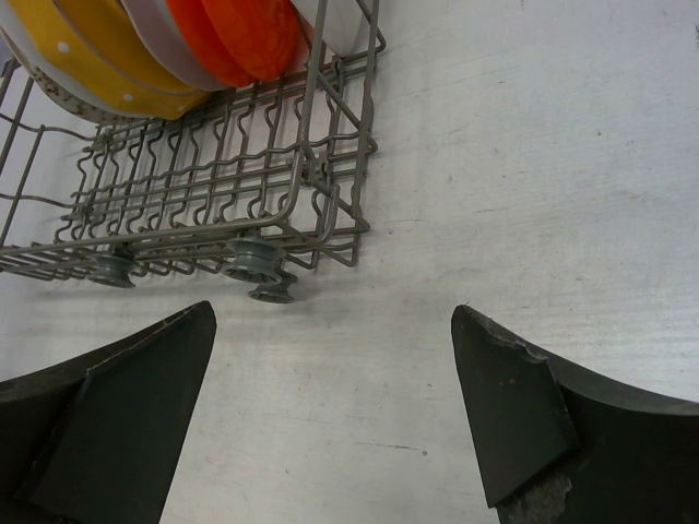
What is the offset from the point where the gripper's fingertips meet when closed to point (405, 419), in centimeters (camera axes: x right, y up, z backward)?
(3.7, -6.7, -8.7)

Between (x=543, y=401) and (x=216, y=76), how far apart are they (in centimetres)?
32.6

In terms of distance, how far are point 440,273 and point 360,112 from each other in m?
0.138

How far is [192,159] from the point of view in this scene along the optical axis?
38.8 centimetres

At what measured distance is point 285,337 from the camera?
291 mm

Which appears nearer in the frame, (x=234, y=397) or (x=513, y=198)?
(x=513, y=198)

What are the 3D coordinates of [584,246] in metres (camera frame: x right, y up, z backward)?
(0.120, 0.011, -0.217)

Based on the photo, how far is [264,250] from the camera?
0.205 meters

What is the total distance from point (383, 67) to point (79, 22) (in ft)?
0.678

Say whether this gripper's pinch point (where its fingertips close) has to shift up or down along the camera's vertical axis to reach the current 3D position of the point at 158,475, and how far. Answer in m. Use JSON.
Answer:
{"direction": "down", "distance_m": 0.037}

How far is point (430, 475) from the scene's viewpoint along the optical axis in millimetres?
222

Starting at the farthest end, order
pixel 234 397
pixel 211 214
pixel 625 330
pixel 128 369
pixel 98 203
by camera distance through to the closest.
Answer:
pixel 98 203 → pixel 211 214 → pixel 234 397 → pixel 625 330 → pixel 128 369

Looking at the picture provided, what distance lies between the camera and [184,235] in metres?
0.230

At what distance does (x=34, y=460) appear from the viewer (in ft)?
0.215

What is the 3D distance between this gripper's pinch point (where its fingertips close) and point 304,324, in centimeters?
14.1

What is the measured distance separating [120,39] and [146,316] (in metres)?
0.215

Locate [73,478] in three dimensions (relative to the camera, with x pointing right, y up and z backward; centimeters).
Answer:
(-4.9, -3.7, -7.5)

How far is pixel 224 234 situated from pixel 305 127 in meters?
0.068

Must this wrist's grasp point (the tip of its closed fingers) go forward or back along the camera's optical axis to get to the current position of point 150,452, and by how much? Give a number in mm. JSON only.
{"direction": "back", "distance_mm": 46}

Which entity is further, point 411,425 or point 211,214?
point 211,214

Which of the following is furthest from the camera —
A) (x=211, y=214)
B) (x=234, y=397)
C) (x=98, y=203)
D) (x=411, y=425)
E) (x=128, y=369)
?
(x=98, y=203)

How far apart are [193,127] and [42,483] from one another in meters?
0.383

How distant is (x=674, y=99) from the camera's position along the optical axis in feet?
0.705

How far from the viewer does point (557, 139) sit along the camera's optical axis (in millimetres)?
239

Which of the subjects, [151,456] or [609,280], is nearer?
[151,456]

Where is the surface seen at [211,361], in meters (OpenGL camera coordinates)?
(-0.103, -0.070, -0.317)

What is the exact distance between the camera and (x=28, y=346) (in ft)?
1.465
